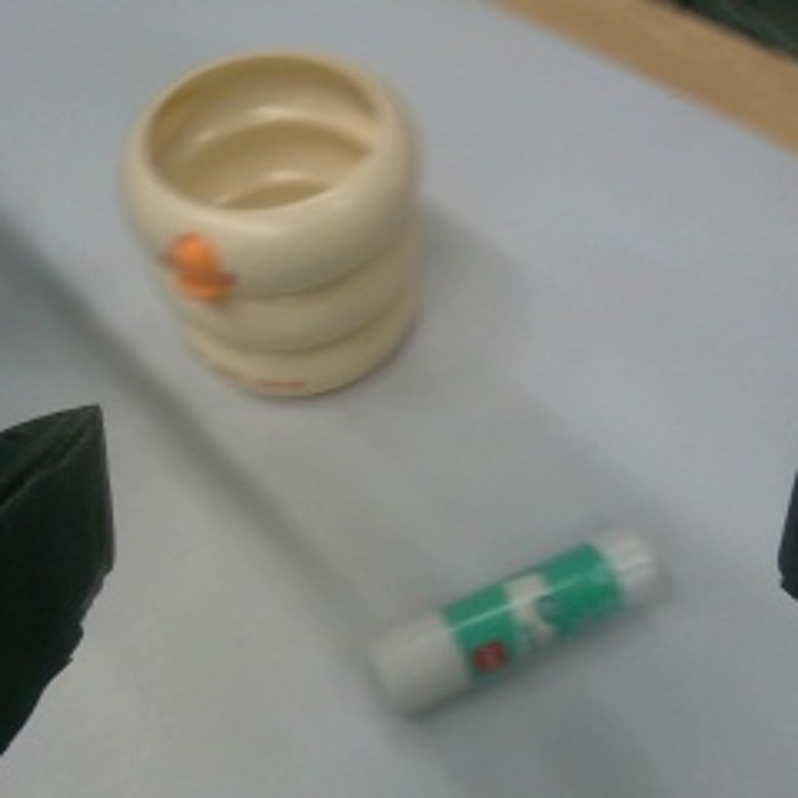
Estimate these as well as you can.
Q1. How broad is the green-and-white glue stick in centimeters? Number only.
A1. 2.4

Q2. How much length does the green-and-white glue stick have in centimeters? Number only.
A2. 9.7

